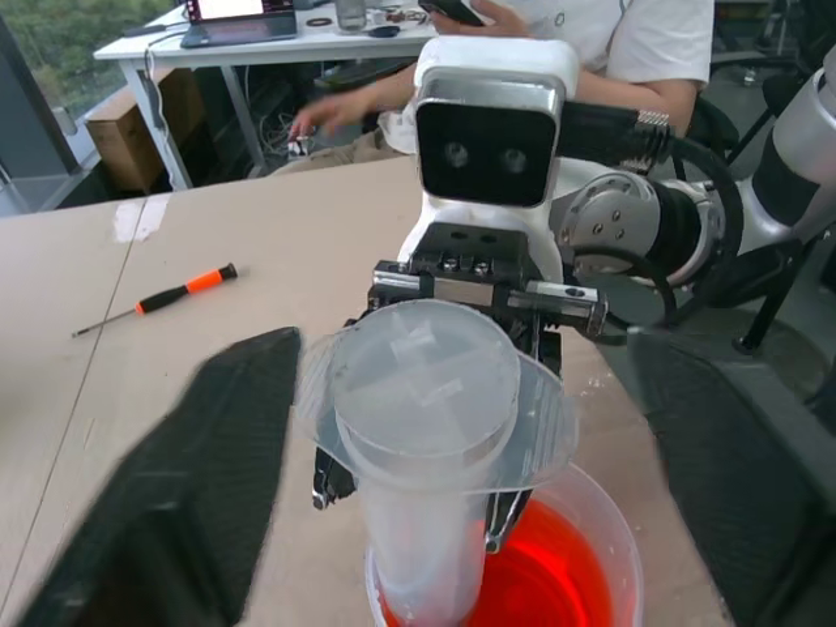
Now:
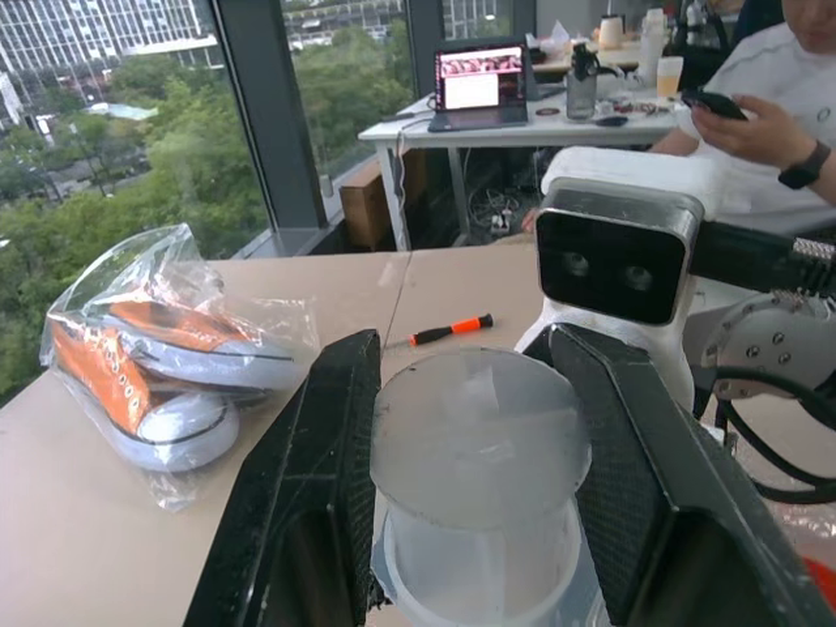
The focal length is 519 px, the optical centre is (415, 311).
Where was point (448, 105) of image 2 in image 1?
[204, 14]
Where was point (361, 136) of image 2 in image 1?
[97, 55]
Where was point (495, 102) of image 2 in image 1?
[260, 11]
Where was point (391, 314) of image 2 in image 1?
[116, 279]
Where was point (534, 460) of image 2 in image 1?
moved
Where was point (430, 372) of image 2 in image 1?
moved
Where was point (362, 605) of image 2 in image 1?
on the gripper
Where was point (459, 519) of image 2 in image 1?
moved
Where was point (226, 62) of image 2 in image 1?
out of view
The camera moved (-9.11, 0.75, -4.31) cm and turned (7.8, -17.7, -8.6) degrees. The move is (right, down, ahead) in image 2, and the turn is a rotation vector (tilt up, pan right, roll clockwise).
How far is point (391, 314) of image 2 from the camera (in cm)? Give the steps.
Match in image 1: (116, 279)
Lens distortion: small
With the camera's turn undone = (116, 279) rotated by (-7.8, 17.7, 8.6) degrees = (305, 322)
Disparity in x = 305 - 391 = -86 px
Pixels from centre = 305 - 415 = -110 px
Depth = (focal length * move right - pixels from centre * move ahead) / disparity = (519 * (-9.11) - (-110) * (-4.31)) / (-86) = (-4728.09 - 474.1) / (-86) = -5202.19 / (-86) = 60.5 cm
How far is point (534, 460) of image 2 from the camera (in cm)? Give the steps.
Match in image 1: it moved, so can't triangulate
Estimated depth ≈ 8.6 cm
